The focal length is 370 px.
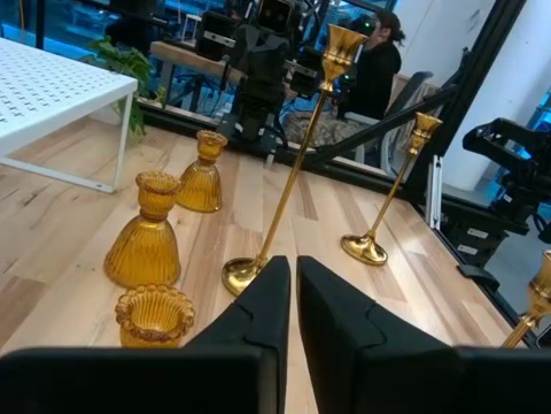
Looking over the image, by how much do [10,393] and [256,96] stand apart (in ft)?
2.365

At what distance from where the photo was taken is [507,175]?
2.785 feet

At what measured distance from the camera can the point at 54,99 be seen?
285 mm

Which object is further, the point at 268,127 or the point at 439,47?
the point at 439,47

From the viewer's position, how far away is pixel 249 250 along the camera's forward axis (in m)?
0.445

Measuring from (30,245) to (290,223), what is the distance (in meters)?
0.325

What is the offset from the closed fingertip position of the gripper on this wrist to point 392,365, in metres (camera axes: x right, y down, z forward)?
(0.009, -0.001, -0.063)

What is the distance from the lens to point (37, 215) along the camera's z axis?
0.368 metres

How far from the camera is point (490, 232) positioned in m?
0.867

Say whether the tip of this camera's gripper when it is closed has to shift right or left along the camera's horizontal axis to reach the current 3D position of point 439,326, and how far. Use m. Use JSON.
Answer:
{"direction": "right", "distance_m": 0.186}

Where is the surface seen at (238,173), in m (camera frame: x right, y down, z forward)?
(-0.065, -0.058, 0.644)

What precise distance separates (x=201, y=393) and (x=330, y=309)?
0.132 feet

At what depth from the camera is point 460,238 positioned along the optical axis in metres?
0.881

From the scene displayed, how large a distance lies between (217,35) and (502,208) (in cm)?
73.4

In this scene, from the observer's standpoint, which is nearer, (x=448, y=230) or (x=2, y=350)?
(x=2, y=350)

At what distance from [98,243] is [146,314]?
189 millimetres

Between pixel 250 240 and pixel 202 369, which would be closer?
pixel 202 369

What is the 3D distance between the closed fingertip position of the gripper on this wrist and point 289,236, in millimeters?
395

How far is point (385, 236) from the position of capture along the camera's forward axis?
61.2 cm

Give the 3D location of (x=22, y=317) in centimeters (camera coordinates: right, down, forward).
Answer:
(-19.0, 8.3, 26.7)

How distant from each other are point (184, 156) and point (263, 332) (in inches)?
23.34

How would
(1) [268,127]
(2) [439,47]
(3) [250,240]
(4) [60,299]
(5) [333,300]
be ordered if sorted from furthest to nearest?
(2) [439,47]
(1) [268,127]
(3) [250,240]
(4) [60,299]
(5) [333,300]

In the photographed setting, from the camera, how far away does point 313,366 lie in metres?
0.084

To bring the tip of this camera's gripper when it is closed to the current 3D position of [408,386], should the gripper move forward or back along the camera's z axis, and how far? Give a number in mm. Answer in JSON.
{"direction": "back", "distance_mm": 68}

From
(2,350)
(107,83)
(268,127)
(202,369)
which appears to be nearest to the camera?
(202,369)

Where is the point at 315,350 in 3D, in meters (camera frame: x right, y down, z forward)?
(0.009, 0.032, 0.084)

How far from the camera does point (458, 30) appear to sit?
148.52 inches
